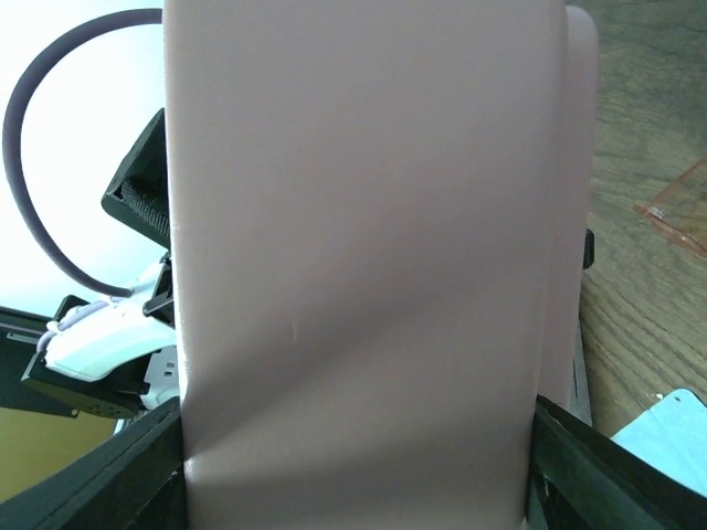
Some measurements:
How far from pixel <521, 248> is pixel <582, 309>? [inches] 13.7in
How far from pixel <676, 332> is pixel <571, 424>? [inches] 11.8in
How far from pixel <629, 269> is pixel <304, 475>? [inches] 14.2in
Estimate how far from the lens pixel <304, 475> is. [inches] 3.4in
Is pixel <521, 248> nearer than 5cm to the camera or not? nope
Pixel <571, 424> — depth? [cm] 7.7cm
